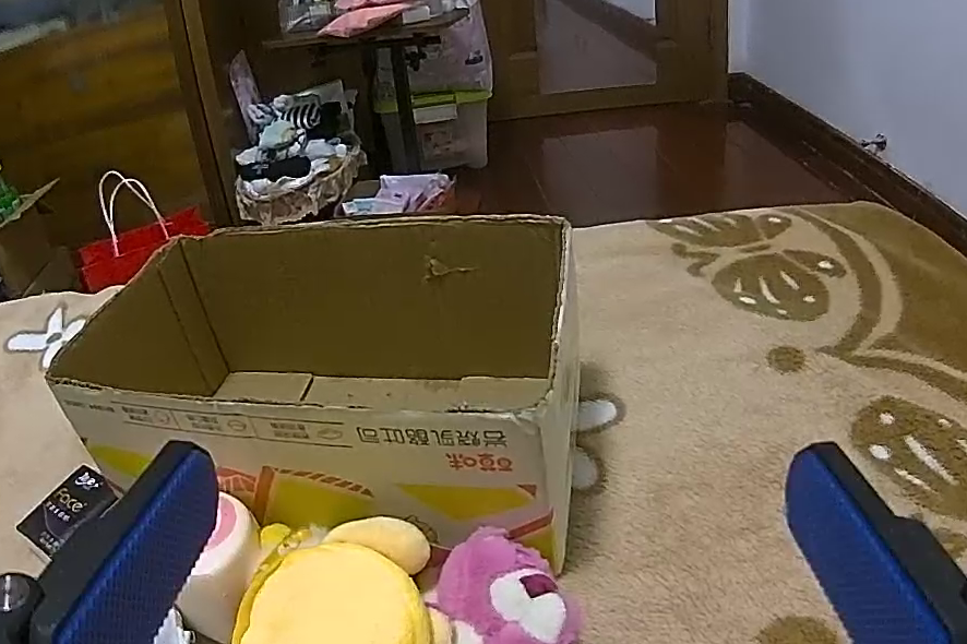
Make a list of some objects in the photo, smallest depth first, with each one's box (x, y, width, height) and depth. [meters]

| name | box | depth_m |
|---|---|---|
| black card | [16, 466, 103, 92] | 0.317 |
| cardboard box | [49, 217, 529, 353] | 0.414 |
| red paper bag | [77, 170, 133, 123] | 0.944 |
| wicker basket | [236, 145, 126, 83] | 1.359 |

